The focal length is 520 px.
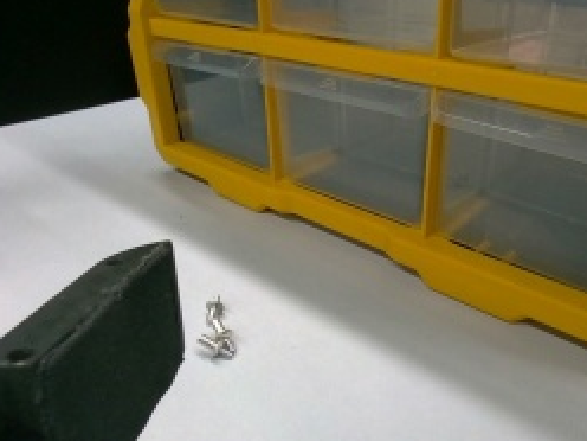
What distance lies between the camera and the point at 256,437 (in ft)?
0.656

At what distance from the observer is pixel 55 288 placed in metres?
0.299

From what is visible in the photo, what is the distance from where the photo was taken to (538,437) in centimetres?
18.4

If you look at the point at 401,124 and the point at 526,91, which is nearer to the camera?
the point at 526,91

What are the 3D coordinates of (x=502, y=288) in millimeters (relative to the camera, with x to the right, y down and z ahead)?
(101, 33, 236)

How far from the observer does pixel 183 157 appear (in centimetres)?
41.2

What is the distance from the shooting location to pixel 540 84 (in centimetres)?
19.5

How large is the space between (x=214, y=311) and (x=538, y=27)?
19.7 cm

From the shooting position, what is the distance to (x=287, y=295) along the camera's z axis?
278 millimetres

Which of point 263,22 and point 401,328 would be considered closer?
point 401,328

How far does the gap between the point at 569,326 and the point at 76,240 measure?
0.959 feet

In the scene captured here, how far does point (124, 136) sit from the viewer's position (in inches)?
20.73

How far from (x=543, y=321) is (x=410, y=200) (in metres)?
0.095

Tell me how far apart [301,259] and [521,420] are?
155 millimetres

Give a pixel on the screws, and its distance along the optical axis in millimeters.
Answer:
[216,337], 249 millimeters

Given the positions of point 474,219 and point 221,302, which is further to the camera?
point 221,302

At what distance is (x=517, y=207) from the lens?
9.21 inches

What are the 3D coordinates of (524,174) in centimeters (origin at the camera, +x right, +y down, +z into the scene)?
(10.6, -2.1, 22.5)
